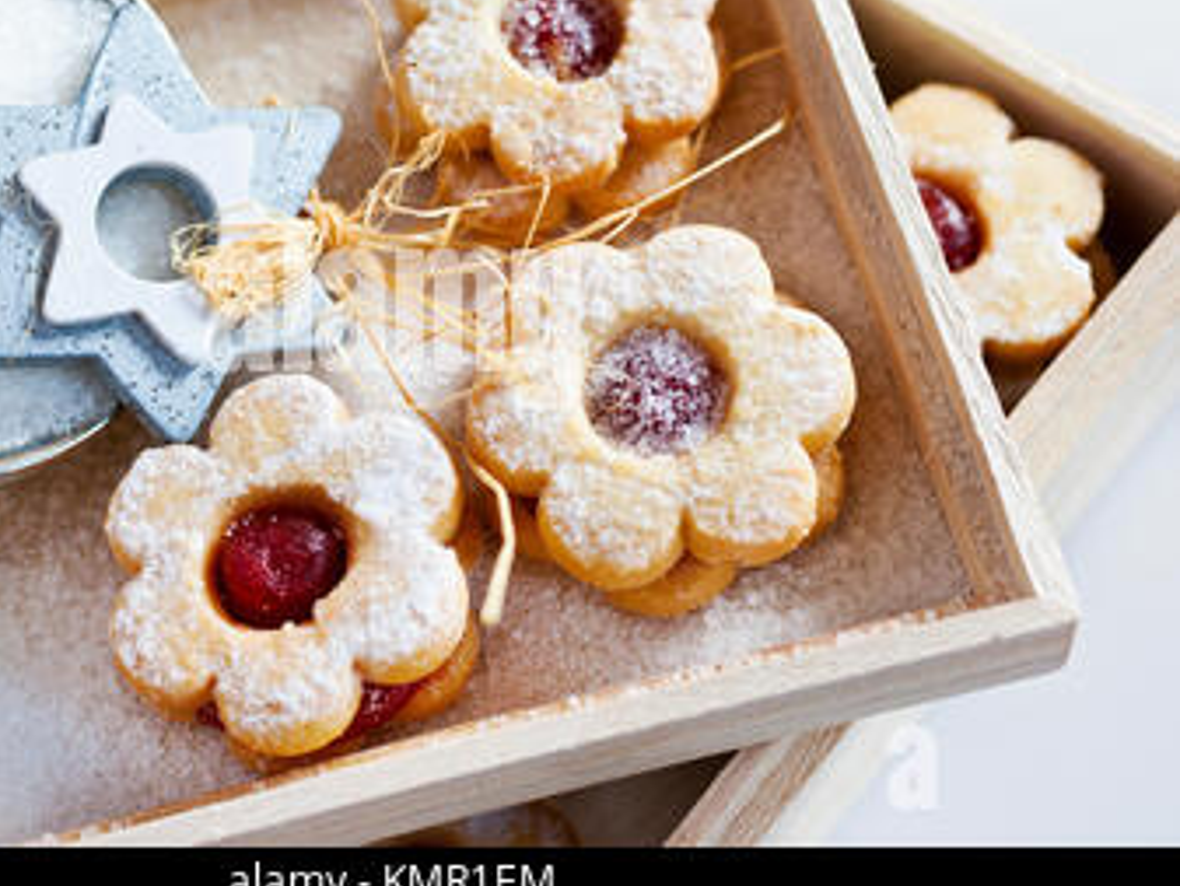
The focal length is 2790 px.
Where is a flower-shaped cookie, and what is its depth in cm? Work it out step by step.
Pixel: (660, 404)
Endpoints: (481, 369), (831, 443)
Apparent size = √((831 − 481)² + (443 − 369)²) = 358 px
True size ≈ 5.1 cm
Distance = focal length × true size / apparent size = 2790 × 5.1 / 358 = 39.7 cm
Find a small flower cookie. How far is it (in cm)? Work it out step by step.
Pixel: (292, 569)
Endpoints: (166, 709), (421, 425)
Apparent size = √((421 − 166)² + (709 − 425)²) = 382 px
True size ≈ 5.4 cm
Distance = focal length × true size / apparent size = 2790 × 5.4 / 382 = 39.4 cm
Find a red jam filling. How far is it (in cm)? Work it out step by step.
Pixel: (278, 565)
Endpoints: (225, 604), (337, 523)
Apparent size = √((337 − 225)² + (604 − 523)²) = 138 px
True size ≈ 2.0 cm
Distance = focal length × true size / apparent size = 2790 × 2.0 / 138 = 40.4 cm
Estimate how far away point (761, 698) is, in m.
0.381
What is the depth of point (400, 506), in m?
0.394
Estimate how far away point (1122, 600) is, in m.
0.469
